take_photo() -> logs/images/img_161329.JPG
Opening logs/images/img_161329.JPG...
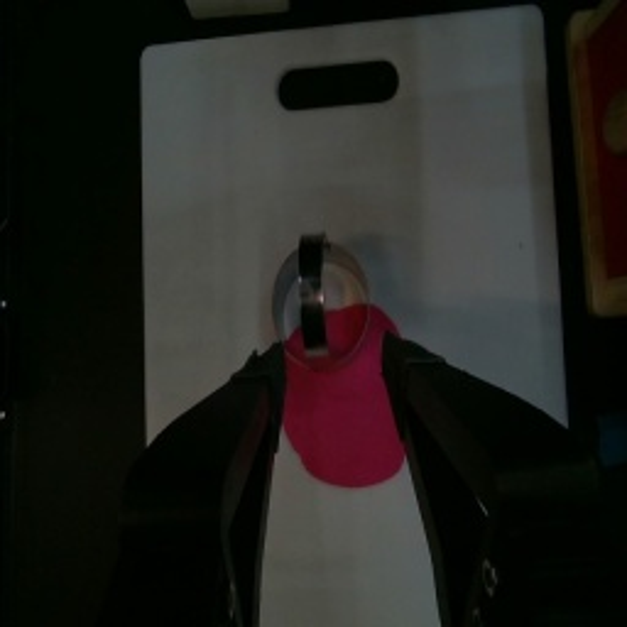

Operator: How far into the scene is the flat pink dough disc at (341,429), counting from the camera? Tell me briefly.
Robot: 24.1 cm from the camera.
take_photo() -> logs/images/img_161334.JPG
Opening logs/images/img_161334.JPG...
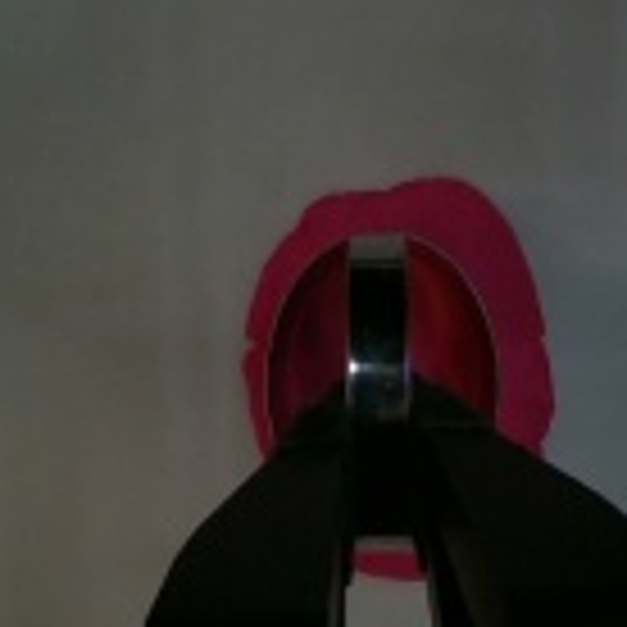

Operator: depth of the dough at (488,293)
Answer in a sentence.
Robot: I'd estimate 19.9 cm.
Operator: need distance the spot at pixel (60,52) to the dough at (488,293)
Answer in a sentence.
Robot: I get 13.0 cm.
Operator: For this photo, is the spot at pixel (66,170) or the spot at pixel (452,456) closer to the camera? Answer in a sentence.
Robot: The spot at pixel (452,456) is nearer the lens.
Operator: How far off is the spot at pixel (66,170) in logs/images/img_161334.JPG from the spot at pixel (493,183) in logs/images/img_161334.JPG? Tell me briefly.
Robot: Approximately 12.1 cm.
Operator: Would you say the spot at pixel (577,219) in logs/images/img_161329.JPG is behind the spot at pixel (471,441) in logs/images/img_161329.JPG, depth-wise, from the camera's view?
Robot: yes
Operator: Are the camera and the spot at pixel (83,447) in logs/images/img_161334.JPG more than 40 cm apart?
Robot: no
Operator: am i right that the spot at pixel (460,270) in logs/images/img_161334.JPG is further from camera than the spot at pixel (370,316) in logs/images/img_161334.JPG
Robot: yes
